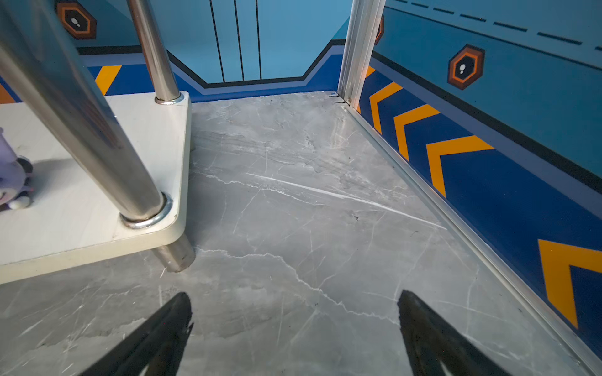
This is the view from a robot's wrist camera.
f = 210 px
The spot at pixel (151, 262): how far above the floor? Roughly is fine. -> about 0 cm
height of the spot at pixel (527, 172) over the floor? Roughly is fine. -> about 5 cm
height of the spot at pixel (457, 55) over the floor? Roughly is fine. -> about 11 cm
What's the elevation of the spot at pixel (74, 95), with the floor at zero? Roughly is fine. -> about 14 cm
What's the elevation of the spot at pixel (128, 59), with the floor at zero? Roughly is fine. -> about 6 cm
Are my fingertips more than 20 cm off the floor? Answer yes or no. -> no
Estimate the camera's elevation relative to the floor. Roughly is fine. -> about 18 cm
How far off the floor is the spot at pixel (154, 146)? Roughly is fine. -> about 7 cm
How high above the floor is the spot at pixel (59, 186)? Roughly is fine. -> about 7 cm
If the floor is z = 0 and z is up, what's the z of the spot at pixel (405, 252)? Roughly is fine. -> about 0 cm
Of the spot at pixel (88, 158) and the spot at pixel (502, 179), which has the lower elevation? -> the spot at pixel (502, 179)
